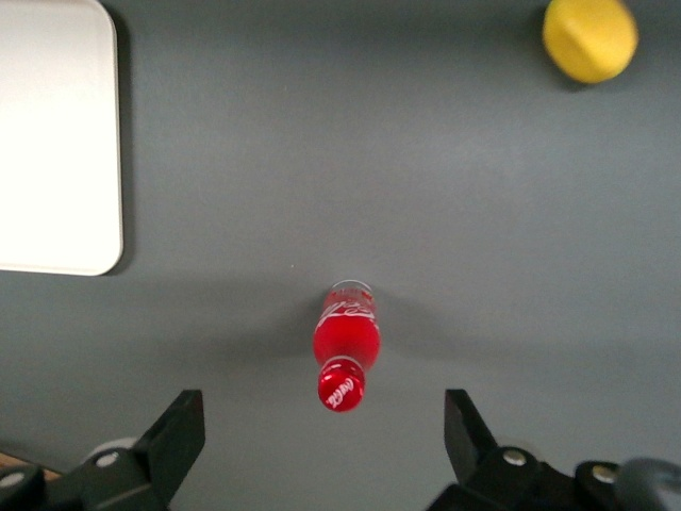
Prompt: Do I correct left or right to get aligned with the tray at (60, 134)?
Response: Left, I think.

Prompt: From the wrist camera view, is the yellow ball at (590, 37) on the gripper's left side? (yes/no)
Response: No.

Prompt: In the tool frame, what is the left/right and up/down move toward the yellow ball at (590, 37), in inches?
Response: You'd move 8 inches right and 8 inches up.

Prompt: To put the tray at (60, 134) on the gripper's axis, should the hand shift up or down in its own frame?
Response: Move the gripper up.

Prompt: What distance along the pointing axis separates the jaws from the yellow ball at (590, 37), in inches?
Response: Roughly 8 inches ahead of the tips.

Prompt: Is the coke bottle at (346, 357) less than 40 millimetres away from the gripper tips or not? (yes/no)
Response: No.

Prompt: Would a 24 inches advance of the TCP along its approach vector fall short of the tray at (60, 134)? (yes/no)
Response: No.

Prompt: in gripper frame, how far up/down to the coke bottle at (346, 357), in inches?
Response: Shift 1 inch down.

